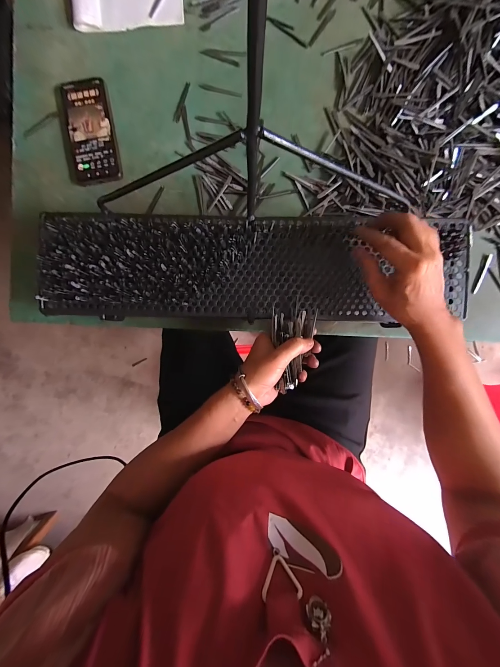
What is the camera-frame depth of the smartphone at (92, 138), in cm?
41.5
